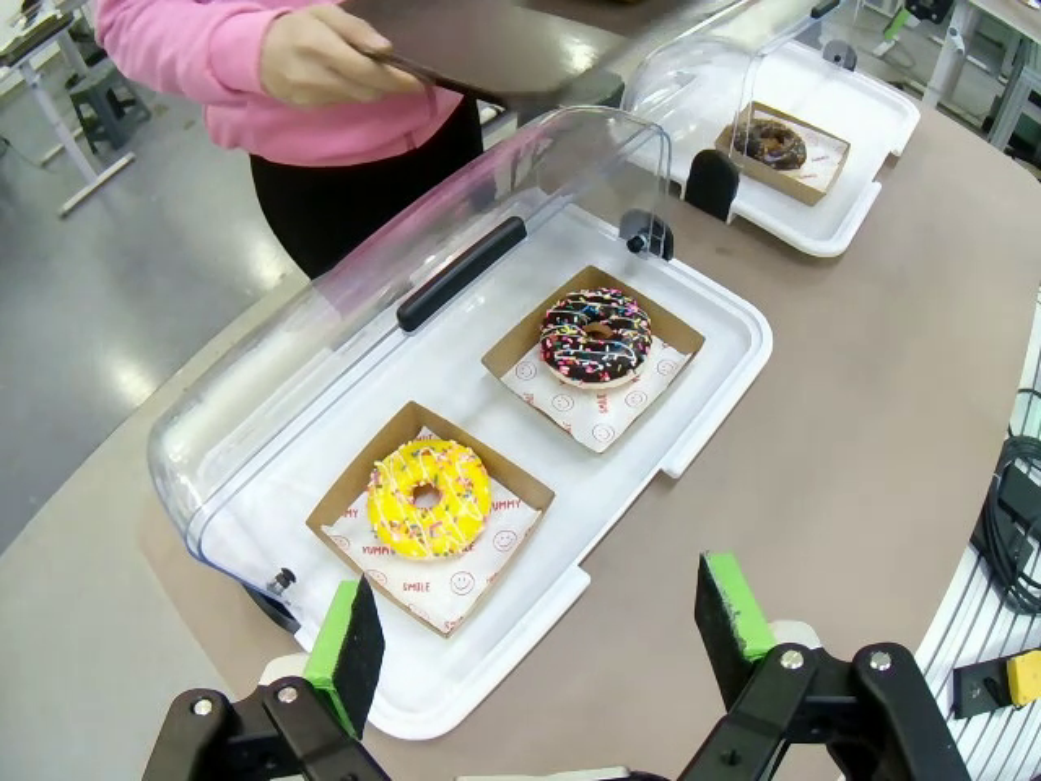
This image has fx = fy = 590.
Q1. If objects are stored in an array ordered by image column, with index 0 at the left, which gets index 0: the yellow donut at pixel 420,532 or the sprinkled donut at pixel 594,340?
A1. The yellow donut

Q2. Should I tell a person facing the camera to turn to their right from the sprinkled donut at pixel 594,340 to find the yellow donut at pixel 420,532?
A2. Yes

Q3. Which of the yellow donut at pixel 420,532 or the sprinkled donut at pixel 594,340 would a wiper moving downward from the image's top border reach sooner?
A3. The sprinkled donut

